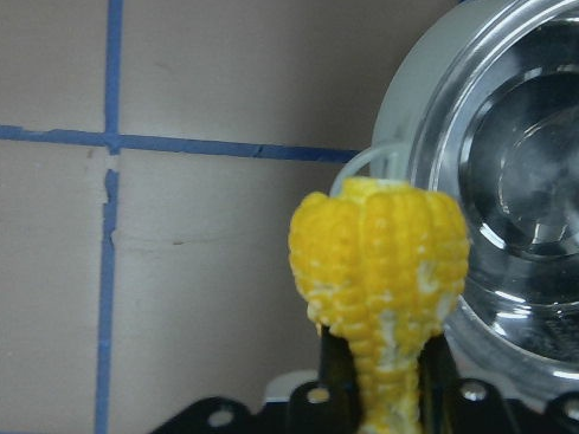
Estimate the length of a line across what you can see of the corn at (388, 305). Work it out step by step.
Physical span ≈ 3.9 cm
Edges: (308, 305), (455, 305)
Span in pixels = 455 − 308 = 147 px
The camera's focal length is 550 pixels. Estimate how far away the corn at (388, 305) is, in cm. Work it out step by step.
Depth = focal length × physical span / span in pixels = 550 × 3.9 / 147 = 14.6 cm
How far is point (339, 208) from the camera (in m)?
0.146
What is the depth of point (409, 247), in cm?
13.8
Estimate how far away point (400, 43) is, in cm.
36.5
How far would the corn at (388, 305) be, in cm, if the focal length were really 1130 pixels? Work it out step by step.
Depth = focal length × physical span / span in pixels = 1130 × 3.9 / 147 = 30.0 cm
